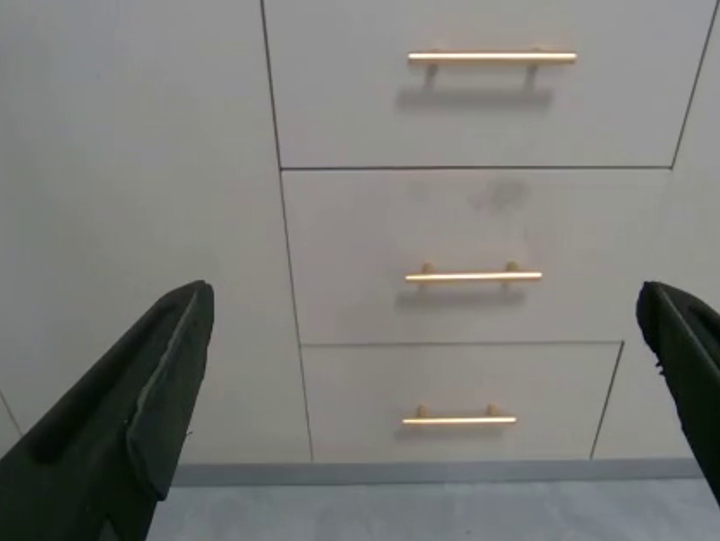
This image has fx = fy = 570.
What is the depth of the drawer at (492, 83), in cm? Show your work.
Actual size ≈ 39.1 cm
Endpoints: (273, 83), (693, 83)
Apparent size = 693 - 273 = 420 px
Depth = focal length × actual size / apparent size = 570 × 39.1 / 420 = 53.1 cm
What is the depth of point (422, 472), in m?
0.862
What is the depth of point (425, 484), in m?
0.873
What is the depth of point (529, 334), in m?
0.676
